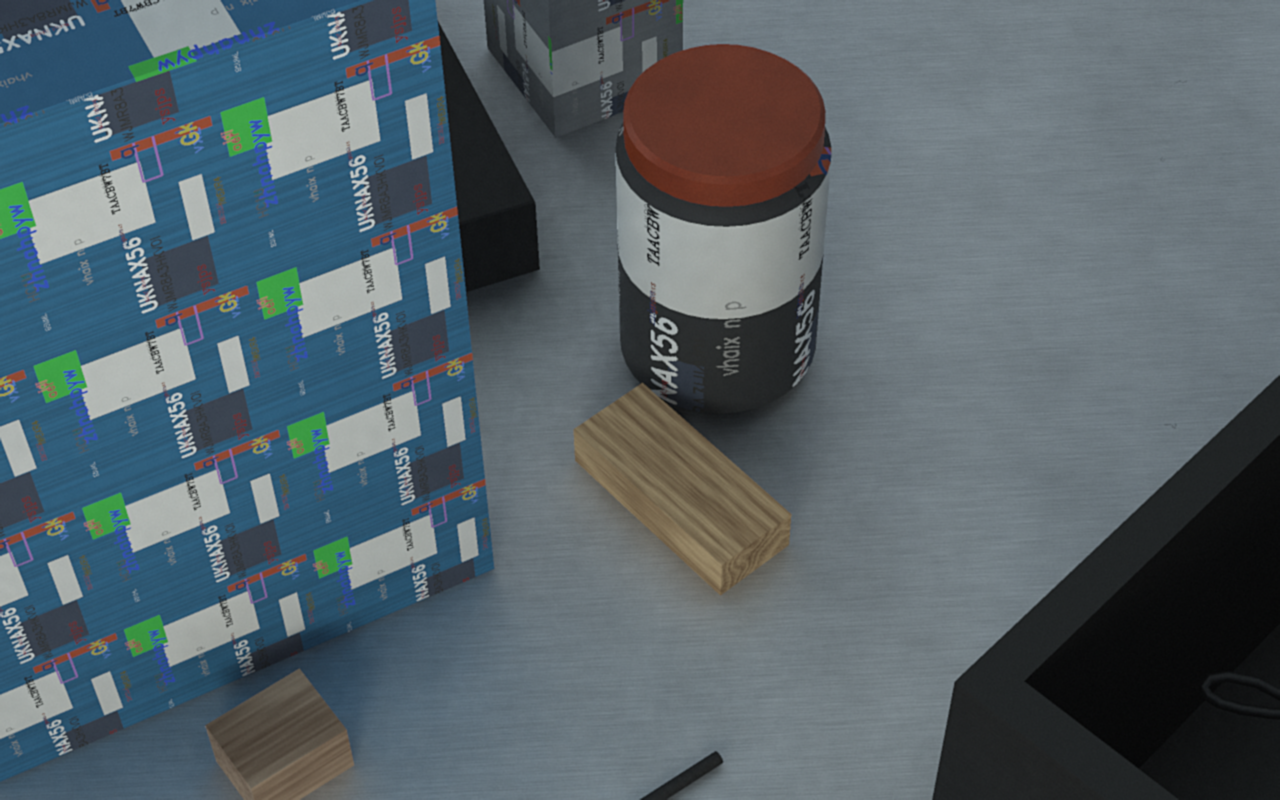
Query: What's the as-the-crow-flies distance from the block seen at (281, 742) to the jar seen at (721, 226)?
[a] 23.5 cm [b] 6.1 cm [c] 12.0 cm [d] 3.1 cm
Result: [a] 23.5 cm
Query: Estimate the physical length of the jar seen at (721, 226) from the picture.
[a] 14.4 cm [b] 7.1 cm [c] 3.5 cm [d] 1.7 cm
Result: [a] 14.4 cm
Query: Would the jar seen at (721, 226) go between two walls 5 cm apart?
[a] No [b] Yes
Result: [a] No
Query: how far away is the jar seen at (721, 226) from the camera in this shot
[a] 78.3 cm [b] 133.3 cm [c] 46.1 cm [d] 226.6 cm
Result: [a] 78.3 cm
